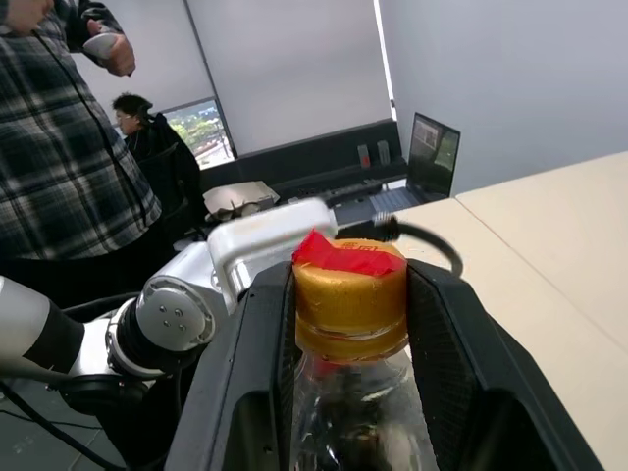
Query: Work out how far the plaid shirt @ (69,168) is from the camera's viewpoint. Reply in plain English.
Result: The plaid shirt @ (69,168) lies at roughly 30.3 in from the camera.
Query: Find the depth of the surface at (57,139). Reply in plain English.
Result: The camera's distance to the surface at (57,139) comes out to 29.5 in.
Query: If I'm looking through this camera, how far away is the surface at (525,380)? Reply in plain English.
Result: The depth of the surface at (525,380) is 2.4 in.
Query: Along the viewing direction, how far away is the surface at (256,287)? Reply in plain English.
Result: The distance from the camera to the surface at (256,287) is 3.2 in.
